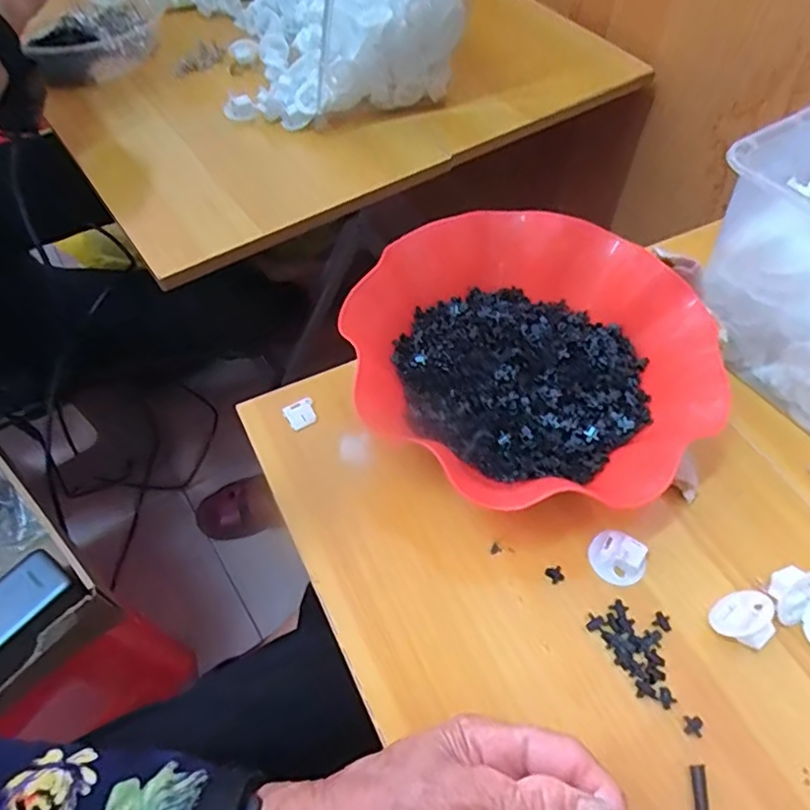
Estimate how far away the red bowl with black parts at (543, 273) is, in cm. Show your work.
Opposite edges: (340, 334), (719, 334)
Actual size: about 24.3 cm
Apparent size = 719 - 340 = 379 px
Focal length: about 610 px
Depth = focal length * actual size / apparent size = 610 * 24.3 / 379 = 39.1 cm
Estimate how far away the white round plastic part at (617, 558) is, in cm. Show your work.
Opposite edges: (587, 554), (648, 554)
Actual size: about 3.5 cm
Apparent size = 648 - 587 = 61 px
Depth = focal length * actual size / apparent size = 610 * 3.5 / 61 = 35.0 cm
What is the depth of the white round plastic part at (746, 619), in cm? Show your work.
Opposite edges: (707, 619), (774, 619)
Actual size: about 3.6 cm
Apparent size = 774 - 707 = 67 px
Depth = focal length * actual size / apparent size = 610 * 3.6 / 67 = 32.8 cm
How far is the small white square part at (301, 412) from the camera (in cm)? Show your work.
Opposite edges: (283, 416), (313, 402)
Actual size: about 2.3 cm
Apparent size = sqrt((313 - 283)^2 + (416 - 402)^2) = 33 px
Depth = focal length * actual size / apparent size = 610 * 2.3 / 33 = 42.5 cm
